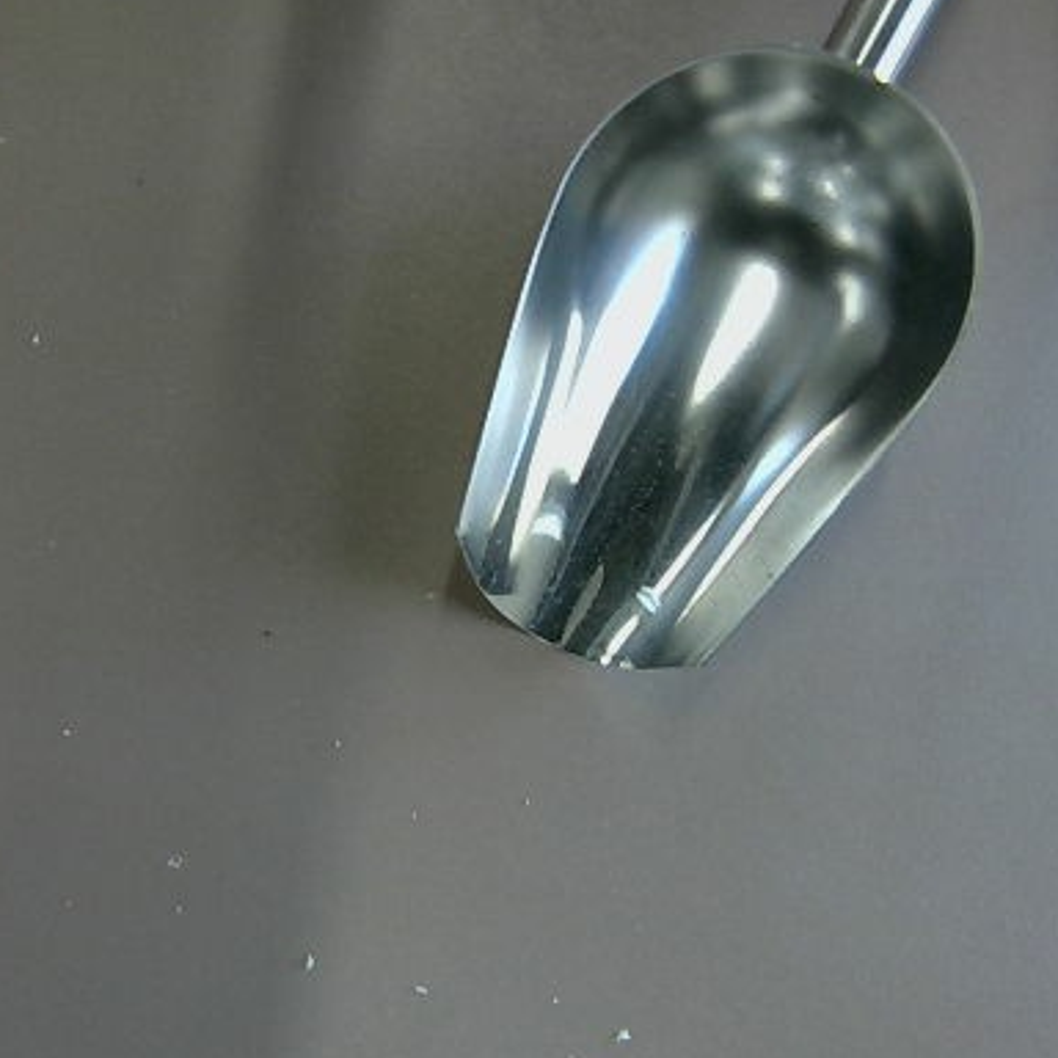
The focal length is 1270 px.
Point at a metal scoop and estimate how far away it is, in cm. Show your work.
Location: (750, 282)
Endpoints: (552, 207), (948, 351)
Span in the image = √((948 − 552)² + (351 − 207)²) = 421 px
Physical span ≈ 9.4 cm
Distance = focal length × physical span ÷ span in the image = 1270 × 9.4 ÷ 421 = 28.4 cm
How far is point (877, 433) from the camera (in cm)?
28.9
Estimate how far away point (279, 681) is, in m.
0.322
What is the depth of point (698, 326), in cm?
29.8
